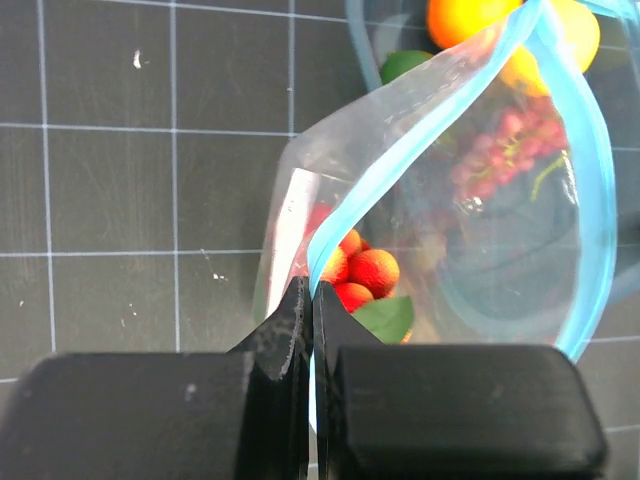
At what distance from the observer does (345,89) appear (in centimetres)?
37.1

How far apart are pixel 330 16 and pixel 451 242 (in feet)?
0.81

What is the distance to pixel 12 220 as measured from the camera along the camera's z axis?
327 millimetres

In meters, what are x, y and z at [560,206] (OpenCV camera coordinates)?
(0.252, -0.038, 0.410)

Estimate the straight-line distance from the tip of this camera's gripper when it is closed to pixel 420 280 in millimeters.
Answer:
262

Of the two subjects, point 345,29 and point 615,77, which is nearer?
point 345,29

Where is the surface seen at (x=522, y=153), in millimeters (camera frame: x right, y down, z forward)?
(202, -89, 390)

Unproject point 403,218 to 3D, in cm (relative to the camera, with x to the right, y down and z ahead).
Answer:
(8.1, -2.3, 38.5)

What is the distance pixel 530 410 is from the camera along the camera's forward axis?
1.23 inches

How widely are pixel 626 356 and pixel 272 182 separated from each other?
45.1 cm

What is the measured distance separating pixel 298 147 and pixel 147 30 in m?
0.16

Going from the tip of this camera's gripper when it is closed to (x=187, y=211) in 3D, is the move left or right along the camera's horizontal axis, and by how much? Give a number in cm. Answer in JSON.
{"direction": "left", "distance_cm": 11.7}

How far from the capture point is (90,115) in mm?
332

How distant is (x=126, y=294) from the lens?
34.7cm

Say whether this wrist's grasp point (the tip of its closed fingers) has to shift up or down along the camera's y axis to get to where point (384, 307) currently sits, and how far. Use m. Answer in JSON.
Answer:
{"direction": "down", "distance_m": 0.028}

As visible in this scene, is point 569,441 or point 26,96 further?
point 26,96

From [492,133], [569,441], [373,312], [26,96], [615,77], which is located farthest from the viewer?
[615,77]

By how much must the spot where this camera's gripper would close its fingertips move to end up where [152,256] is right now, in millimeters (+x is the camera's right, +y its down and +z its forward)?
(-147, -5, 200)

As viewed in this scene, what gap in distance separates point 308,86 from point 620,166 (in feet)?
1.17

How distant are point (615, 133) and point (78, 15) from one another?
543 millimetres

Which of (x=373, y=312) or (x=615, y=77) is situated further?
(x=615, y=77)

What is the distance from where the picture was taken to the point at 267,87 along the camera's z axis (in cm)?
35.8

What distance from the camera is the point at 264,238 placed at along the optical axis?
365 mm

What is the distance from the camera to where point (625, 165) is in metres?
0.43

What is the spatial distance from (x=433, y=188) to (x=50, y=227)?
349mm

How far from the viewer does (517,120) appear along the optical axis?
1.263 ft

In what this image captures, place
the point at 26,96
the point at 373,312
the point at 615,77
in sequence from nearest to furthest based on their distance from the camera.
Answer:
the point at 373,312 → the point at 26,96 → the point at 615,77
